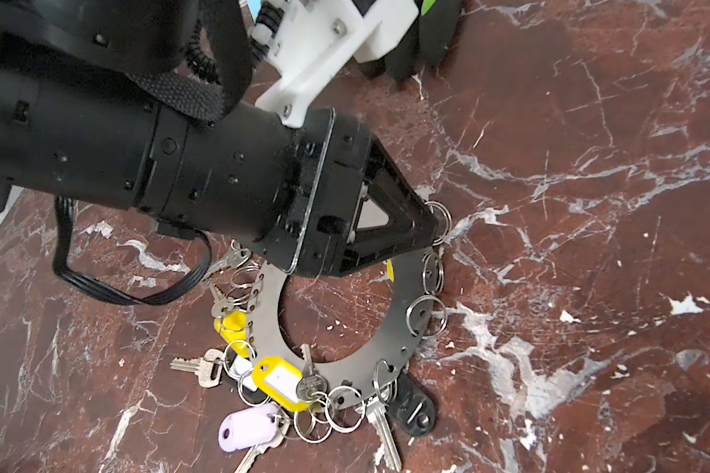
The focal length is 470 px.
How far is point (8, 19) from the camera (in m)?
0.13
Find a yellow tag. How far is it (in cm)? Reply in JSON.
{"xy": [278, 373], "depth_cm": 28.9}
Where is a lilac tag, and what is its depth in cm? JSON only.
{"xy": [247, 426], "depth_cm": 29.6}
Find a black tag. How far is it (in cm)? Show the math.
Position in the image: (410, 408)
Opposite edges: (395, 389), (433, 427)
Span in pixels = sqrt((433 - 395)^2 + (427 - 389)^2) = 54 px
Actual span: about 2.7 cm
Distance = focal length * actual span / span in pixels = 470 * 2.7 / 54 = 23.5 cm
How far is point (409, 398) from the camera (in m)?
0.26
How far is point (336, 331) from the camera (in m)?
0.30
